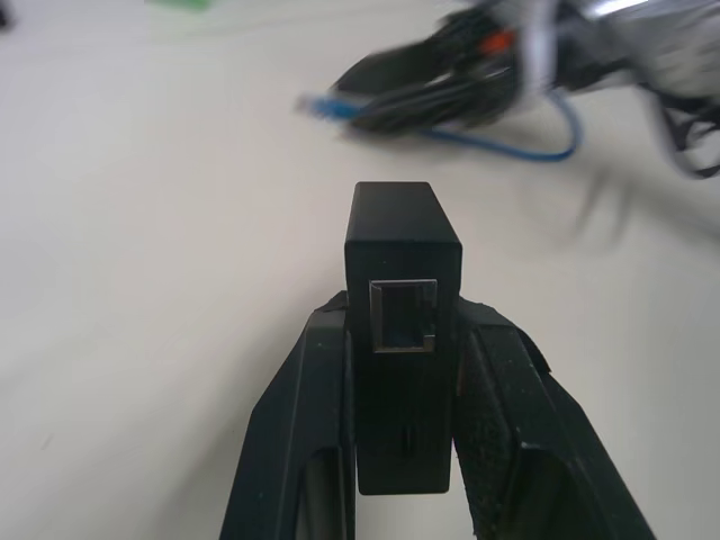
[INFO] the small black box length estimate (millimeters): 71
